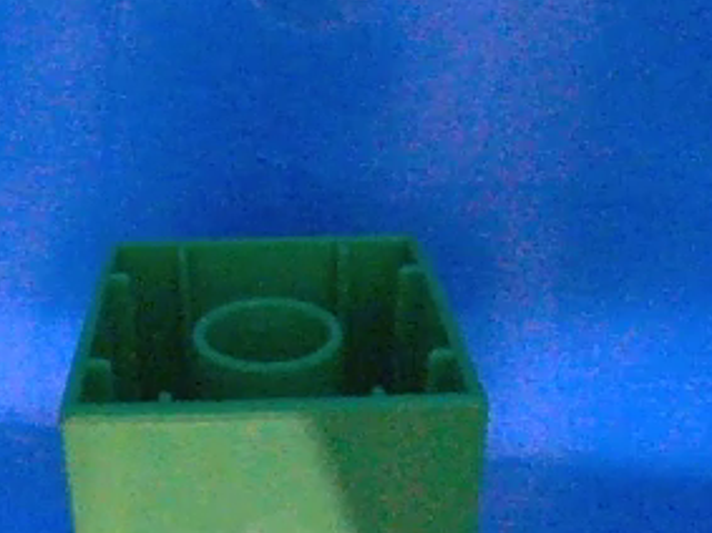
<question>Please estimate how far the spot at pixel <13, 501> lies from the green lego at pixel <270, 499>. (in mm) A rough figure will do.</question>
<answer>61</answer>
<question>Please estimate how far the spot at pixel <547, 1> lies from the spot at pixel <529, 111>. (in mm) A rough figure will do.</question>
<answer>13</answer>
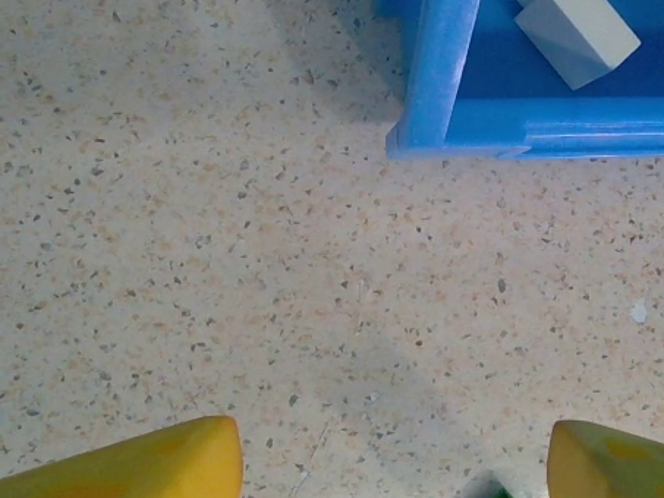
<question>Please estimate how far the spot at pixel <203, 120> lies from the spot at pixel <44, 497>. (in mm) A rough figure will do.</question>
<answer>169</answer>
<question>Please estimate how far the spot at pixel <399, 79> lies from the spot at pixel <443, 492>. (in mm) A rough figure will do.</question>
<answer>168</answer>
